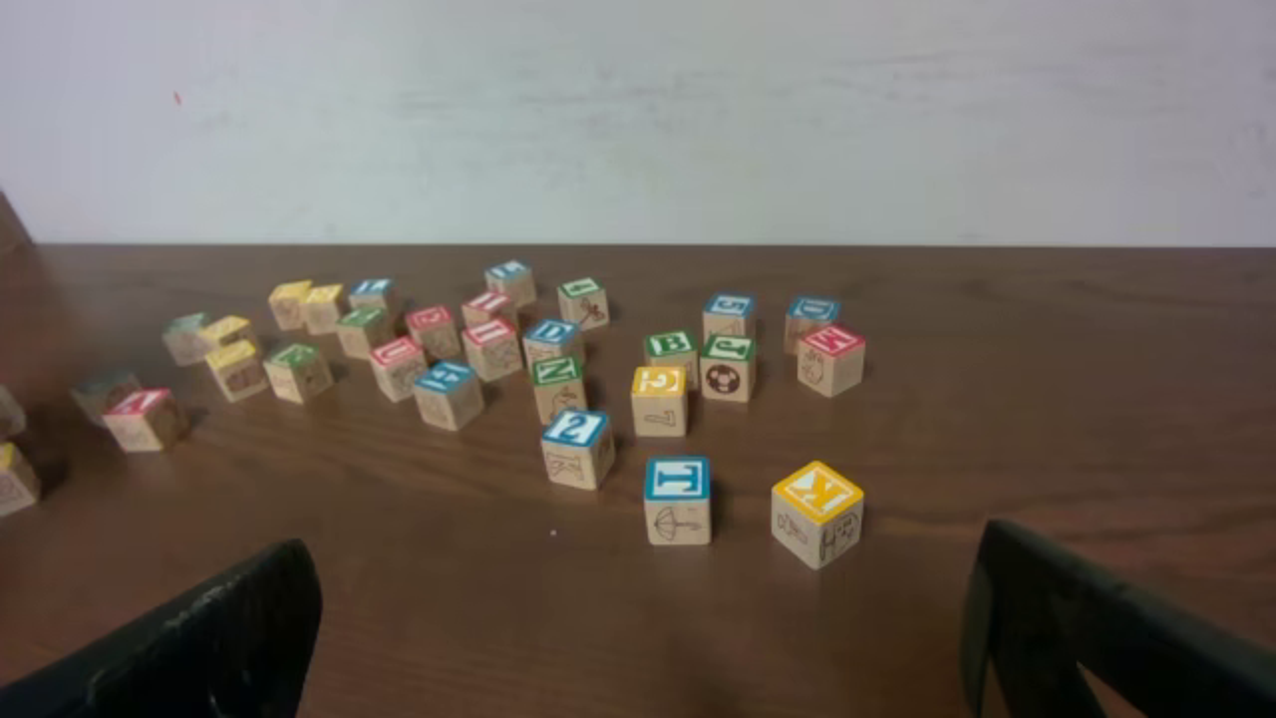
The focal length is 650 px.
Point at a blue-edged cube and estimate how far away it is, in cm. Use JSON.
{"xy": [449, 389], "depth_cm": 39.5}
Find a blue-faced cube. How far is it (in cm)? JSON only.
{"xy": [674, 495], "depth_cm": 30.0}
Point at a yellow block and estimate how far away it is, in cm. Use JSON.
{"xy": [818, 489], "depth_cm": 29.5}
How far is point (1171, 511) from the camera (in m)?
0.301
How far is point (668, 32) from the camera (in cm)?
53.7
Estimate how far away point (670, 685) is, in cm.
25.4
